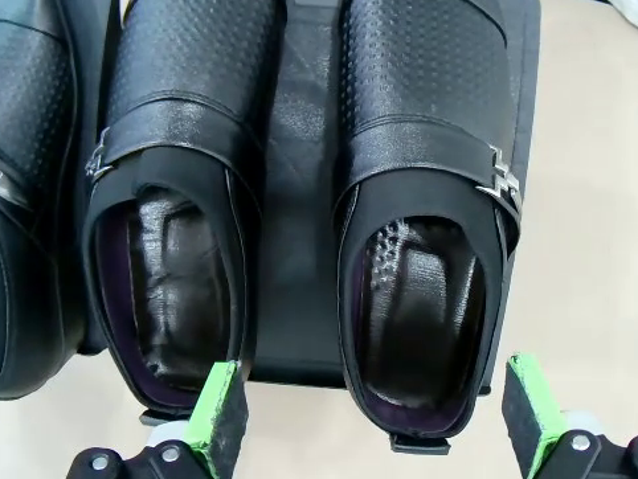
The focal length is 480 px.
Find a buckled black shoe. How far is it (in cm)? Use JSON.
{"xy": [428, 209], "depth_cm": 16.3}
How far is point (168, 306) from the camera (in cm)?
23.4
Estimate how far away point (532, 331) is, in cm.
34.6
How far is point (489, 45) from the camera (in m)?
0.20
